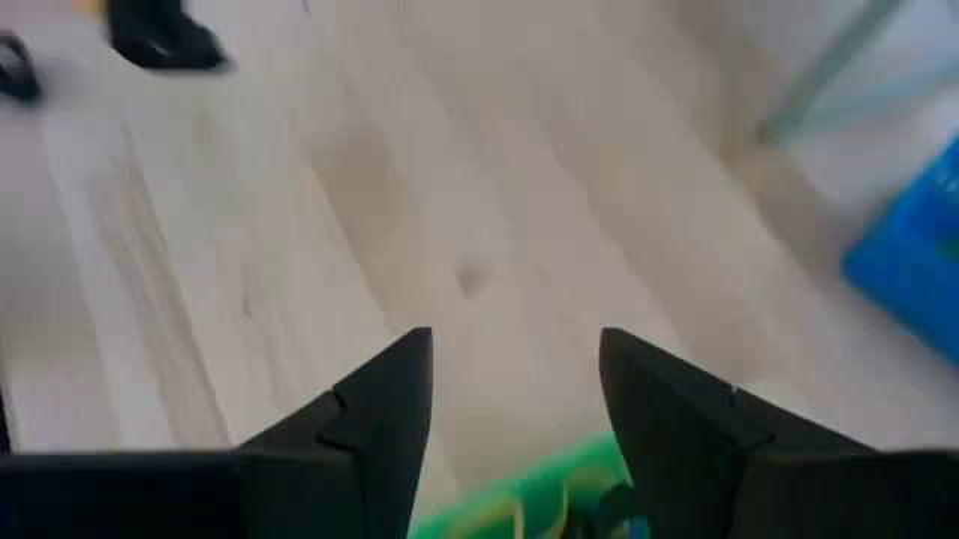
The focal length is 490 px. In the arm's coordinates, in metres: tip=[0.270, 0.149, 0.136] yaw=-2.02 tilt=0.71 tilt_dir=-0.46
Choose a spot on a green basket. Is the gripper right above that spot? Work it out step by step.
Green basket: at (520, 508)
Spot straight below the gripper: (496, 404)
Offset right in the picture ≈ 0.007 m
Offset up in the picture ≈ -0.043 m
Picture right, in the arm's axes = (cos(yaw), sin(yaw)) = (cos(-2.02), sin(-2.02)) = (-0.434, -0.901)
Picture up, in the arm's axes = (-sin(yaw), cos(yaw)) = (0.901, -0.434)
Move = offset right × picture right + offset up × picture up = 0.007 × (-0.434, -0.901) + (-0.043) × (0.901, -0.434) = (-0.042, 0.012) m
New position = tip + move = (0.270, 0.149) + (-0.042, 0.012) = (0.228, 0.161) m
Distance to move = √((-0.042)² + 0.012²) = 0.044 m
Lined up (within 0.02 m)? 0.044 ≥ 0.02, so no
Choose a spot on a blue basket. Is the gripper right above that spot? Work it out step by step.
Blue basket: at (901, 264)
Spot straight below the gripper: (496, 404)
Offset right in the picture ≈ 0.211 m
Offset up in the picture ≈ 0.067 m
Picture right, in the arm's axes = (cos(yaw), sin(yaw)) = (cos(-2.02), sin(-2.02)) = (-0.434, -0.901)
Picture up, in the arm's axes = (-sin(yaw), cos(yaw)) = (0.901, -0.434)
Move = offset right × picture right + offset up × picture up = 0.211 × (-0.434, -0.901) + 0.067 × (0.901, -0.434) = (-0.031, -0.219) m
New position = tip + move = (0.270, 0.149) + (-0.031, -0.219) = (0.239, -0.070) m
Distance to move = √((-0.031)² + (-0.219)²) = 0.221 m
Lined up (within 0.02 m)? 0.221 ≥ 0.02, so no
